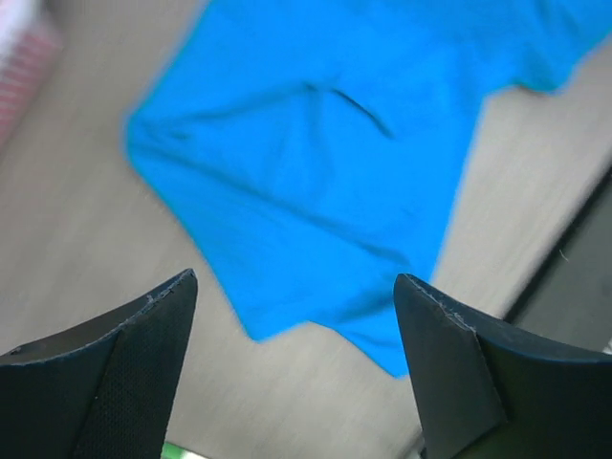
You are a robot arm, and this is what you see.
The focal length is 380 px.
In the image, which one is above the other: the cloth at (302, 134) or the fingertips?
the cloth at (302, 134)
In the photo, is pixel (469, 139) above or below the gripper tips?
above
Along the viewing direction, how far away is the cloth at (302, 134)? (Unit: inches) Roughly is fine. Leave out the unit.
14
